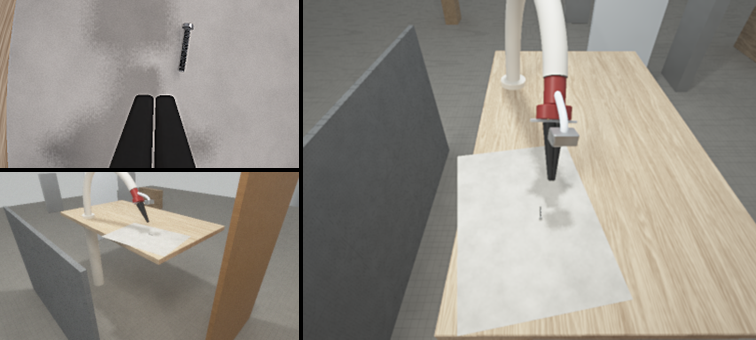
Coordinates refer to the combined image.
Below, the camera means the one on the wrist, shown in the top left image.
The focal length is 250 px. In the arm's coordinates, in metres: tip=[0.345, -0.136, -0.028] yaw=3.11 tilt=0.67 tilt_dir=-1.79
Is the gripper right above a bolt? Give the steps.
Bolt: at (185, 45)
Where the gripper would land if lowered vertically: (140, 104)
Gap right in the picture ≈ 0.028 m
Gap up in the picture ≈ 0.038 m
Picture right, in the arm's axes = (cos(yaw), sin(yaw)) = (cos(3.11), sin(3.11)) = (-1.000, 0.032)
Picture up, in the arm's axes = (-sin(yaw), cos(yaw)) = (-0.032, -1.000)
Move = gap right * picture right + gap up * picture up = 0.028 * (-1.000, 0.032) + 0.038 * (-0.032, -1.000) = (-0.029, -0.037) m
Goal = tip + move = (0.345, -0.136) + (-0.029, -0.037) = (0.316, -0.173) m
Length of the move = sqrt((-0.029)^2 + (-0.037)^2) = 0.047 m
Lined up (within 0.02 m)? 0.047 >= 0.02, so no
